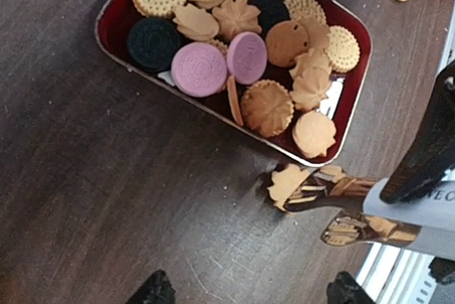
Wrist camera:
Suppose someone pokes the red tray seen at 117,17 so it slides right in the picture; does it go toward the centre or away from the centre of the frame?
[A] toward the centre [B] away from the centre
[A]
Where would the red tray seen at 117,17 land, top or bottom, once the image is given a quarter-turn counterclockwise?
[A] top [B] bottom
[B]
